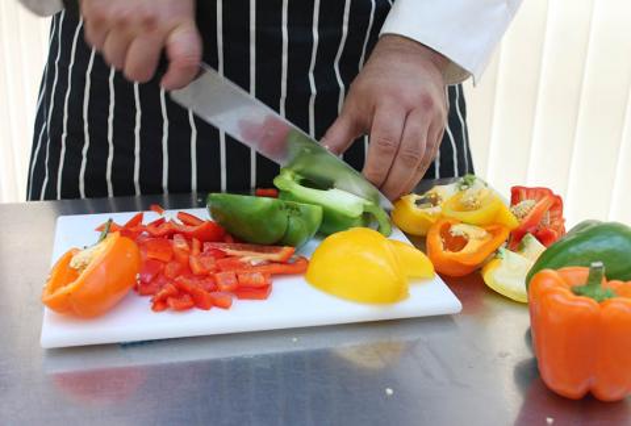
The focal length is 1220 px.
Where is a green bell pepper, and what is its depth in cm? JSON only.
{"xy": [333, 205], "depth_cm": 116.1}
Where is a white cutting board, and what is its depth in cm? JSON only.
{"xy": [218, 320], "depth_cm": 100.3}
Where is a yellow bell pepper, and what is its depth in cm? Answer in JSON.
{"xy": [366, 267], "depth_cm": 103.8}
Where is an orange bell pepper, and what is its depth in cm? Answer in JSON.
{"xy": [92, 278], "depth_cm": 98.3}
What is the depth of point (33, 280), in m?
1.094
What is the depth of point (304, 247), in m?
1.156
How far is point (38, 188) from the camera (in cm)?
138.9
